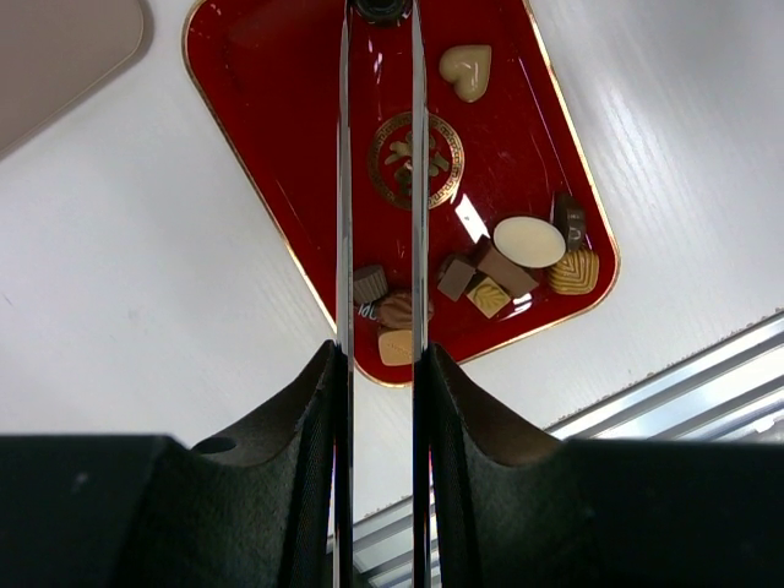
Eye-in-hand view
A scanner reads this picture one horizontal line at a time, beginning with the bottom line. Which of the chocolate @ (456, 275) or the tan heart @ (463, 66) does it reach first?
the chocolate

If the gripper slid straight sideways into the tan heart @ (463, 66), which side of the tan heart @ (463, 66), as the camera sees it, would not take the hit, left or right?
right

